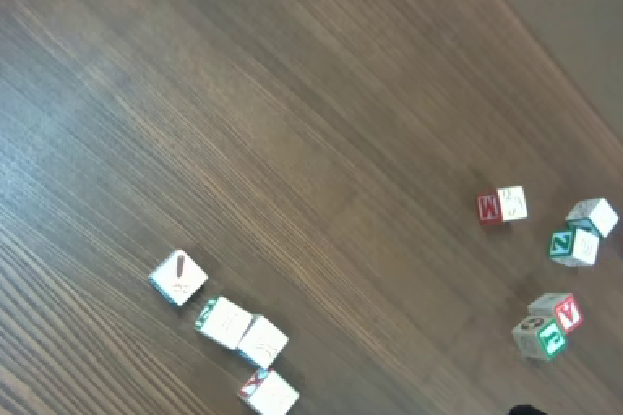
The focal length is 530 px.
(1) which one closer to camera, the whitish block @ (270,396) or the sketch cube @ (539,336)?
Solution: whitish block
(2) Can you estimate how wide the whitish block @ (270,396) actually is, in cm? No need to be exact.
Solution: 4
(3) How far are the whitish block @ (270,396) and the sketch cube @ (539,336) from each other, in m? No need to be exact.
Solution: 0.27
